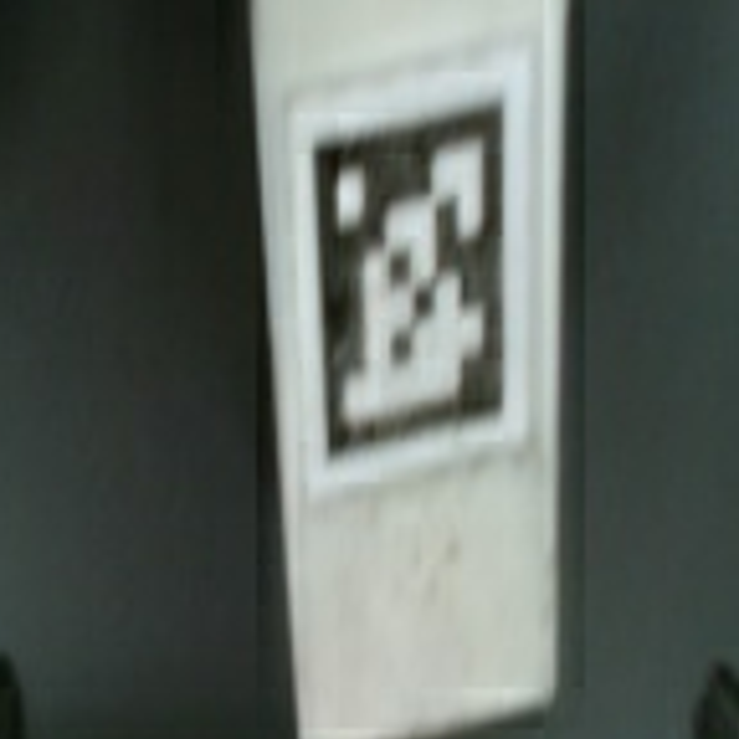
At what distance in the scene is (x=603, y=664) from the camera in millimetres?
140

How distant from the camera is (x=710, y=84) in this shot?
0.12 metres

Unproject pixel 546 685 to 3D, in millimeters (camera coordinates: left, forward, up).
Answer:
(-21, 98, -21)

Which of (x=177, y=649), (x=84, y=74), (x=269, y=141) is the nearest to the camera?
(x=269, y=141)

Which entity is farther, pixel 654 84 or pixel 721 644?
pixel 721 644

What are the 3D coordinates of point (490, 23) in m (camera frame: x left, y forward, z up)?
(-0.012, 0.080, 0.019)

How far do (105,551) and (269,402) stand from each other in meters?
0.03

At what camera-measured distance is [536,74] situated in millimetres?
82

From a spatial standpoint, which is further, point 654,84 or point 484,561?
point 654,84

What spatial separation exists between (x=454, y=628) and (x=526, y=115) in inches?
1.33

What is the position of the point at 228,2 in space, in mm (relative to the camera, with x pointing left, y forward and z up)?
(19, 105, 27)

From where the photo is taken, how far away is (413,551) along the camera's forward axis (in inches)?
3.61

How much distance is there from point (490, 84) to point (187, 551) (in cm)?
6.5

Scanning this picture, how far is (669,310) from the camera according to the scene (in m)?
0.13

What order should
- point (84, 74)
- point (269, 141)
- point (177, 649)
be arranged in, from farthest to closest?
1. point (177, 649)
2. point (84, 74)
3. point (269, 141)

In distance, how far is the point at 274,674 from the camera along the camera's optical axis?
0.425 feet

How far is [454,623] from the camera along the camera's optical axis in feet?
0.31

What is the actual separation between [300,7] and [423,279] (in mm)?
21

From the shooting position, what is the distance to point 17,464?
0.11 m

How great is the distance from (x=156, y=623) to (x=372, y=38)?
69 millimetres

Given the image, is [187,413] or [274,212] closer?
[274,212]

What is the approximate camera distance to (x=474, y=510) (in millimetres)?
92

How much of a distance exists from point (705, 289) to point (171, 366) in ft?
0.26
